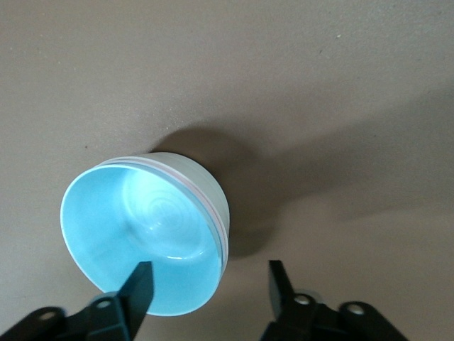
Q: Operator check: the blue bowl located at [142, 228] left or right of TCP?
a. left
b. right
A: a.
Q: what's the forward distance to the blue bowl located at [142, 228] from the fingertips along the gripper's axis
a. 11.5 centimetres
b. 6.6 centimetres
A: b.
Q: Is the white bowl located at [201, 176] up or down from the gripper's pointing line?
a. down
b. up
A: b.
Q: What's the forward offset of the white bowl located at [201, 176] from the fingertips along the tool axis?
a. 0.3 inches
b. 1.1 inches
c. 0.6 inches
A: b.
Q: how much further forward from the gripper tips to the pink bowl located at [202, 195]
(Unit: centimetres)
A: 0.5 centimetres
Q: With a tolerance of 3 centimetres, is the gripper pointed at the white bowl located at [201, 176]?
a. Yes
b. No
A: b.
